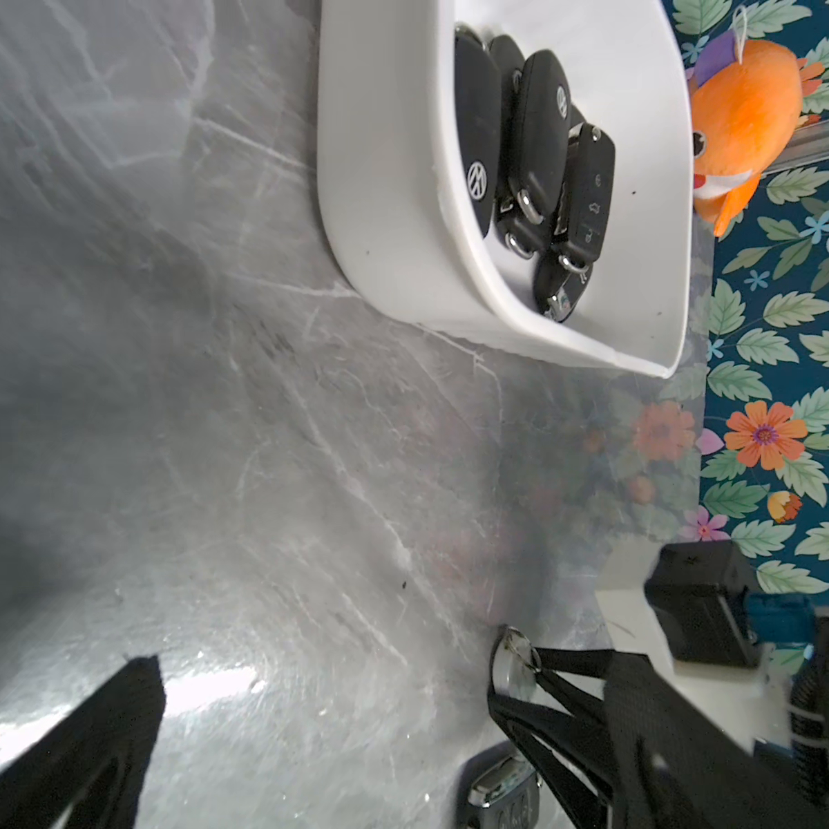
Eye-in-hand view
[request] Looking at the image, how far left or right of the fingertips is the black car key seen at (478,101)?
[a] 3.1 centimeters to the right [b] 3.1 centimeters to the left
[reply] a
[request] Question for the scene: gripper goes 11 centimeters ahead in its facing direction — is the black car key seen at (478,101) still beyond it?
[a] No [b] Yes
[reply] b
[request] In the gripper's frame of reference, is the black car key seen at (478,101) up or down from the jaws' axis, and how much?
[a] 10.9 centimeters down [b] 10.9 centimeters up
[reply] b
